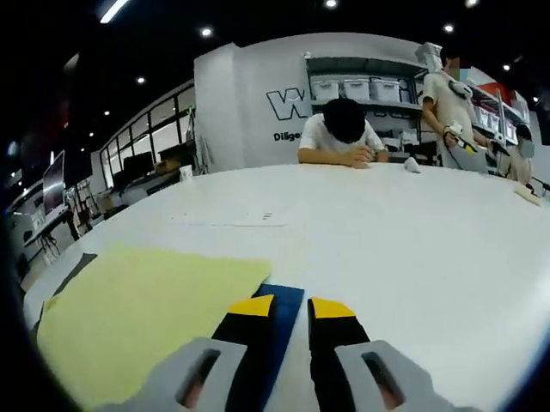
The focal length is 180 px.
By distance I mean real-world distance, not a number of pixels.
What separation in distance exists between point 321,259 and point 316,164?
2.179 feet

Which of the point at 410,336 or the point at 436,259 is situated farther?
the point at 436,259

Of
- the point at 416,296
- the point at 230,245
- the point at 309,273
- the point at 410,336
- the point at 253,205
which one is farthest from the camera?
the point at 253,205

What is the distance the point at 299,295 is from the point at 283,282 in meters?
0.026

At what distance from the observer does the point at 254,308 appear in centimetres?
8.8

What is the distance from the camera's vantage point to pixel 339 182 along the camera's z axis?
470 mm

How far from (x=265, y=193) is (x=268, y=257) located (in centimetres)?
28.1

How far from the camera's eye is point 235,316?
0.080m

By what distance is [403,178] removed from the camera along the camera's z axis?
43.7cm

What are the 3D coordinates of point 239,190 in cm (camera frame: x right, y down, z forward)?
(-14.3, -7.4, 55.3)

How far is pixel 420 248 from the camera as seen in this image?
0.173 metres

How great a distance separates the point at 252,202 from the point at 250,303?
1.126 feet

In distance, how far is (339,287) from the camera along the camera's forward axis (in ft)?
0.508

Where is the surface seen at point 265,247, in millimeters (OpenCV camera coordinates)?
(-26, 44, 239)

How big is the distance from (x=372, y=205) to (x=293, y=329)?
0.860 feet

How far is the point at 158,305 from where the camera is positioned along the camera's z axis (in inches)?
5.83

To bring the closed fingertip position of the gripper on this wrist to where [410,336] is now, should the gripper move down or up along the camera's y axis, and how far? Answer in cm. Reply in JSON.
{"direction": "down", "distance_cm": 3.6}

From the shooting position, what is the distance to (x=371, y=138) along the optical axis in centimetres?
91.9

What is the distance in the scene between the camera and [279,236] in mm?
262

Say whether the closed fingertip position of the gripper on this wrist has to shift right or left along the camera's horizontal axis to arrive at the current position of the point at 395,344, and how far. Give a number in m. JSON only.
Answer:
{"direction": "right", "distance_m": 0.068}

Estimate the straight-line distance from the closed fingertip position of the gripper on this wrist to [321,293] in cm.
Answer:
3.7

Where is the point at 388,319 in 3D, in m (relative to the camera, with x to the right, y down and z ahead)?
(0.082, 0.084, 0.109)

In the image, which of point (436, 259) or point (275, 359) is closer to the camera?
point (275, 359)

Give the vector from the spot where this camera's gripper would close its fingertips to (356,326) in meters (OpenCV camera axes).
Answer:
(0.022, -0.003, -0.060)

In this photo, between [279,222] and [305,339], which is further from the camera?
[279,222]

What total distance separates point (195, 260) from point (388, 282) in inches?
9.36

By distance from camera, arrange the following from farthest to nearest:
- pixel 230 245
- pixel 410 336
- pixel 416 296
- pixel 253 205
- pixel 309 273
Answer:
pixel 253 205 > pixel 230 245 > pixel 309 273 > pixel 416 296 > pixel 410 336
